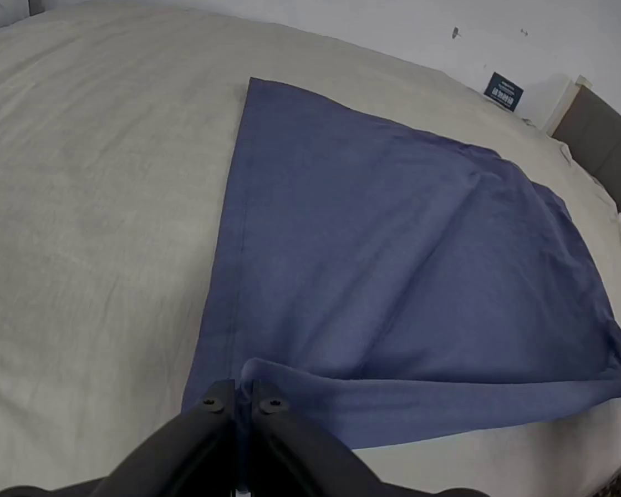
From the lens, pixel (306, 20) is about eighty-nine centimetres away.
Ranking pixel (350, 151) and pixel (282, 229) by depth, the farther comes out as pixel (350, 151).
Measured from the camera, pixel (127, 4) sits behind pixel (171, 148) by forty-three centimetres.
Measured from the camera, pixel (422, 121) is fifty-three centimetres away.
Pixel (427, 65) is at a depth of one hundred one centimetres.
